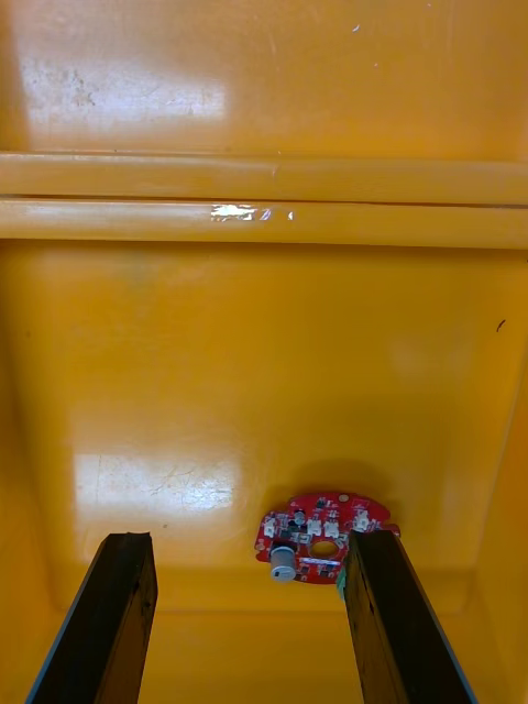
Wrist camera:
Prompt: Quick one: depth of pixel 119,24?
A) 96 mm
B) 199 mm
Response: B

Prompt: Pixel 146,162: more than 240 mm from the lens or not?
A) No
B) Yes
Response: A

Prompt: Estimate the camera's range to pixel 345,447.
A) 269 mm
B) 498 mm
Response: A

